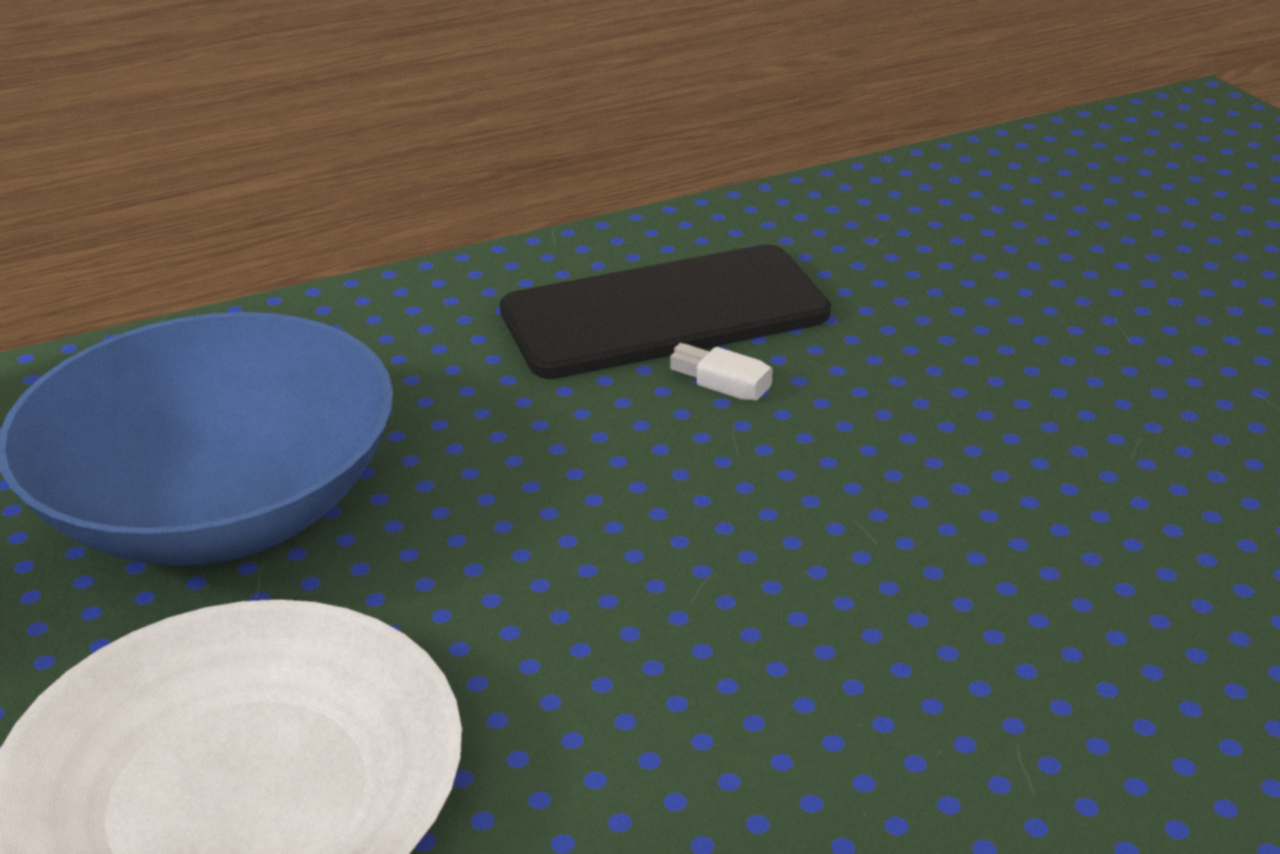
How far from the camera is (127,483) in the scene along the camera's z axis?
0.61 m

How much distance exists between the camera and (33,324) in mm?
2021

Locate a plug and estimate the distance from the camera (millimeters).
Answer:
[723,371], 658 millimeters

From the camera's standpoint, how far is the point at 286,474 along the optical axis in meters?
0.62

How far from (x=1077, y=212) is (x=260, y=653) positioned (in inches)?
18.88

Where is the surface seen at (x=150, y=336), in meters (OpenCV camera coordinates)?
(-0.199, -0.037, 0.633)

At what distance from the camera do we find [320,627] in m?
0.52

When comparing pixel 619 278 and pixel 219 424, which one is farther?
pixel 619 278

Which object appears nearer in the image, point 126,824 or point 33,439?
point 126,824

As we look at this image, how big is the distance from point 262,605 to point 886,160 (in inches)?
18.11

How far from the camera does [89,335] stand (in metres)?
0.71

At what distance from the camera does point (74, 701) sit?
498mm

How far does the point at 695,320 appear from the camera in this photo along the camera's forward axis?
69.8 cm

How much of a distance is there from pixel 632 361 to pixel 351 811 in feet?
0.88

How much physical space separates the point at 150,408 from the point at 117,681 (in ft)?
0.52

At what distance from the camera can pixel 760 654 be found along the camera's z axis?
1.753ft

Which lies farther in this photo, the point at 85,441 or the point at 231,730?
the point at 85,441

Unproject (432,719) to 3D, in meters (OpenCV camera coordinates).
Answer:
(-0.065, 0.091, 0.488)
